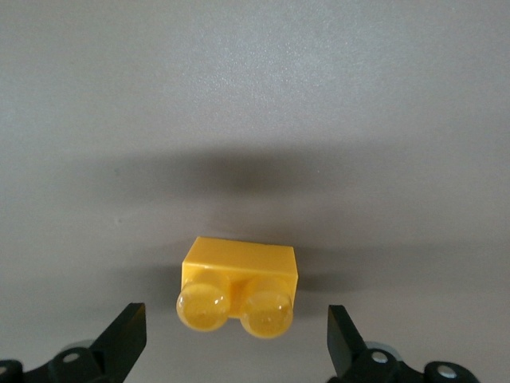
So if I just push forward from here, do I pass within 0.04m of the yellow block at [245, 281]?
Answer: Yes.
